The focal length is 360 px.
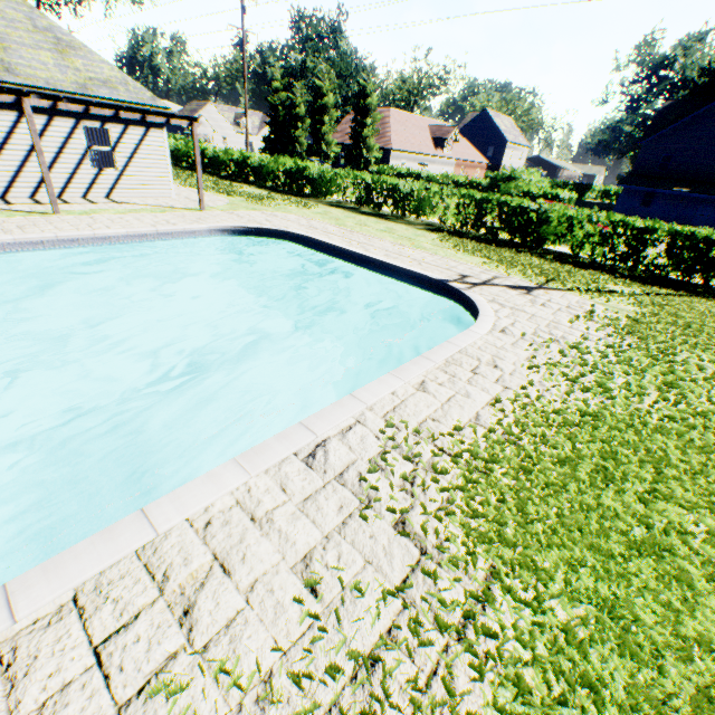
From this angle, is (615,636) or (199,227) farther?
(199,227)

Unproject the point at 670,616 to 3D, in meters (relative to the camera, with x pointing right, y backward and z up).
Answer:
(2.30, -2.63, -1.90)

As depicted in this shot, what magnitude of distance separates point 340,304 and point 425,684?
11.1 m

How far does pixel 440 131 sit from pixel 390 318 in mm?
47169

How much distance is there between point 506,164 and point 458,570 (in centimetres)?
7358

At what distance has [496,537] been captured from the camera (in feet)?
10.0

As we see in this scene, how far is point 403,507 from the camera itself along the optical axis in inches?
125

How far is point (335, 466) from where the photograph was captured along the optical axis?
359cm

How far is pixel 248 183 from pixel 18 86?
14324mm

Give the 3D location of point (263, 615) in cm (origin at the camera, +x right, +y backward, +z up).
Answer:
(-63, -240, -173)

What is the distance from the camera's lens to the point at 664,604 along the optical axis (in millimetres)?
2713

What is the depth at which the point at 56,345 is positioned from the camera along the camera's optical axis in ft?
31.5

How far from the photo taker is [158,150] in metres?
15.3

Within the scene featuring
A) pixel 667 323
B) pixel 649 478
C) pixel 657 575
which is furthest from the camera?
pixel 667 323

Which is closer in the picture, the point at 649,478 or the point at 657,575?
the point at 657,575

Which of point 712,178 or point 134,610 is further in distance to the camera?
point 712,178

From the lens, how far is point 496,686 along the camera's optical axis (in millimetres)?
2150

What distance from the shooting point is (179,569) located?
8.50 ft

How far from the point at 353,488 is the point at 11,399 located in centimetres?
839

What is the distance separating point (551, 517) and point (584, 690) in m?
1.29

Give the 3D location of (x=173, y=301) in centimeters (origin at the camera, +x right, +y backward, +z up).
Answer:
(-635, -1234, 195)

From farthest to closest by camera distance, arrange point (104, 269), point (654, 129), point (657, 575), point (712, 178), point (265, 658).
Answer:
point (654, 129)
point (712, 178)
point (104, 269)
point (657, 575)
point (265, 658)

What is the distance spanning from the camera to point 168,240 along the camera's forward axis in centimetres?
1142
